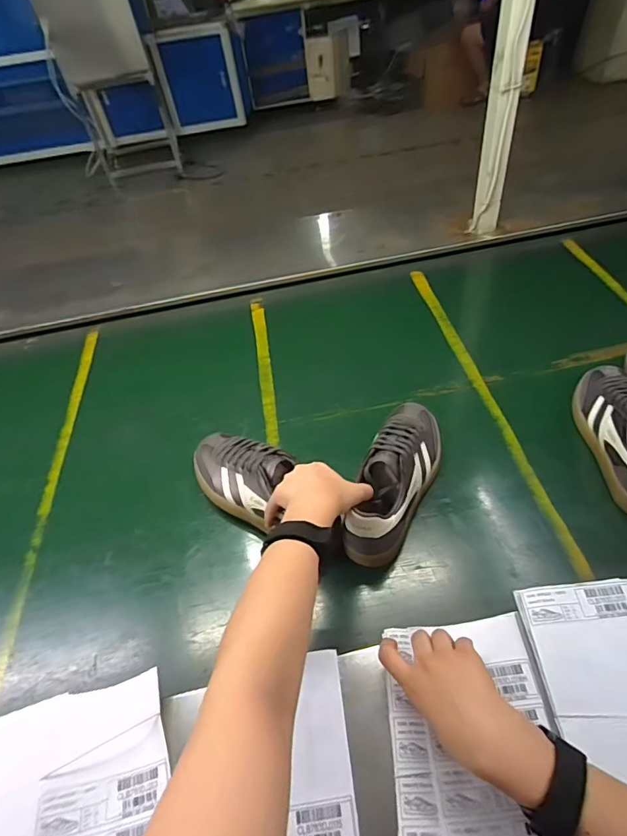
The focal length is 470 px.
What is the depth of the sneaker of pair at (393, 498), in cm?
61.6
